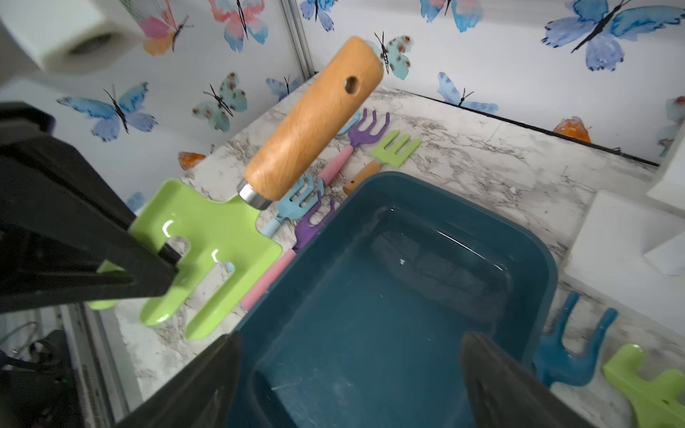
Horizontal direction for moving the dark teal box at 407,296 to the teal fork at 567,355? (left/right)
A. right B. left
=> A
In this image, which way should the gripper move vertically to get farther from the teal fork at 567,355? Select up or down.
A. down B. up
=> B
